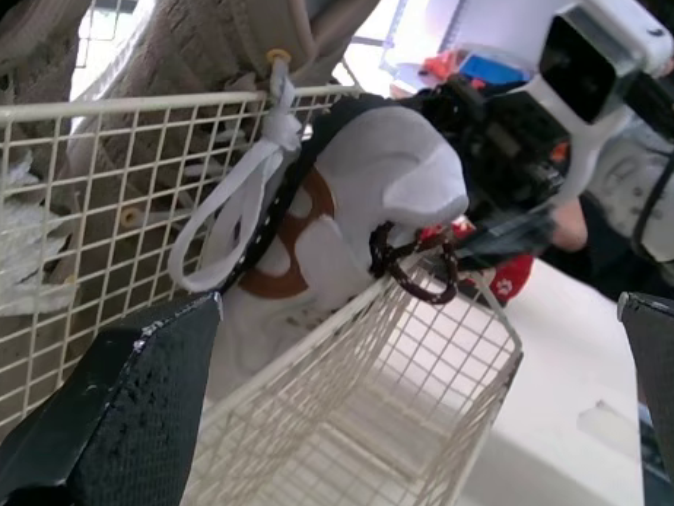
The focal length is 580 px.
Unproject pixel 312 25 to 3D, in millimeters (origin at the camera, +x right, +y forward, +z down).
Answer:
(-9, 212, -83)

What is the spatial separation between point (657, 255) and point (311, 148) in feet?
0.735

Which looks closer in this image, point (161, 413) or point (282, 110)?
point (161, 413)

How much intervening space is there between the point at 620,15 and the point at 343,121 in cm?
12.8

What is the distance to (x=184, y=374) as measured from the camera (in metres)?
0.085

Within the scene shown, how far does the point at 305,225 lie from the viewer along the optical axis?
0.224 metres

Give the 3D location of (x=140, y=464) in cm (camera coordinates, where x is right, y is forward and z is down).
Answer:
(-2.3, 6.9, 2.5)

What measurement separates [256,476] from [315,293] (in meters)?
0.102

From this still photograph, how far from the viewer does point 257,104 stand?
0.205 meters

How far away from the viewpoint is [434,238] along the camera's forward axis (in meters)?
0.243

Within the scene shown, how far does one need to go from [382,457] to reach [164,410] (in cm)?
28.4

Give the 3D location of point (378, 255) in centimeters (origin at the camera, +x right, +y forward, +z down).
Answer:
(1.6, 22.2, 0.1)

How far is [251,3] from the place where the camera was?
0.605 feet

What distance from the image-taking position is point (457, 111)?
0.255 m

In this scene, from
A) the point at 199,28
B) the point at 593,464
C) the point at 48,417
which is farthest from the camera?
the point at 593,464

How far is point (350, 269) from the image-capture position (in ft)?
0.729

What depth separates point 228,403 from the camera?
0.155 metres

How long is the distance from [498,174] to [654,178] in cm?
10.6

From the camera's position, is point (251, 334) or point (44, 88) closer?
point (44, 88)

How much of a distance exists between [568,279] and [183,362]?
2.215 ft

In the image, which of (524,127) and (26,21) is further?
(524,127)

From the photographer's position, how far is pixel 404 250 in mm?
233

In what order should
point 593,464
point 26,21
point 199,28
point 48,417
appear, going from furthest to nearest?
point 593,464
point 199,28
point 26,21
point 48,417
